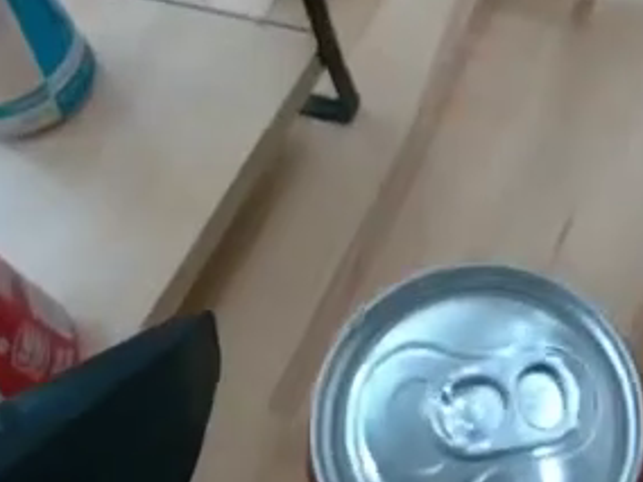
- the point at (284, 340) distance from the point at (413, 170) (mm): 84
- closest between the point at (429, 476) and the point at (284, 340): point at (429, 476)
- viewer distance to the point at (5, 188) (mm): 282
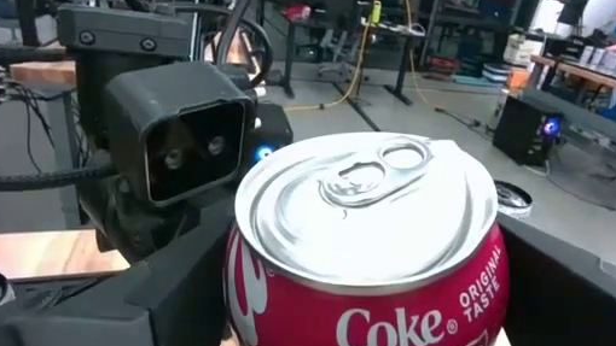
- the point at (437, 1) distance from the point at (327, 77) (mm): 1481
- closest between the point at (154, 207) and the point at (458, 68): point at (154, 207)
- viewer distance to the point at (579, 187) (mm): 2816
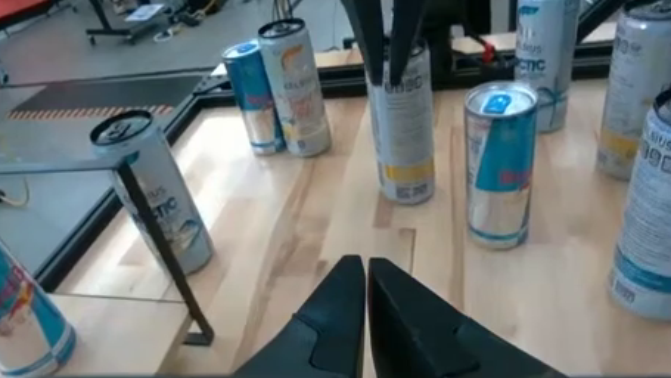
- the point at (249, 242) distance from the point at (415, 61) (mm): 238
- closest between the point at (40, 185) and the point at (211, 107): point at (211, 107)
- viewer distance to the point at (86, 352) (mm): 349
